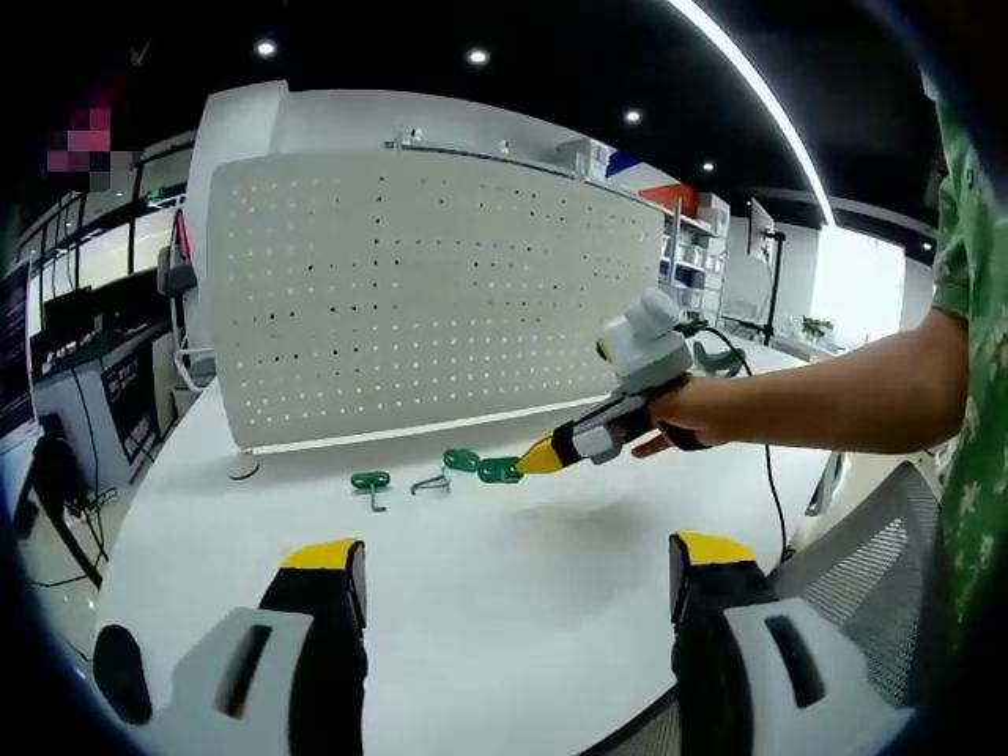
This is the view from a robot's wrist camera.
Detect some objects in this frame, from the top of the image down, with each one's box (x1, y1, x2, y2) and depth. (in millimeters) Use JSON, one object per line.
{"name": "white pegboard", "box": [205, 151, 663, 449], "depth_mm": 354}
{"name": "orange box", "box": [638, 183, 698, 219], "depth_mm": 3688}

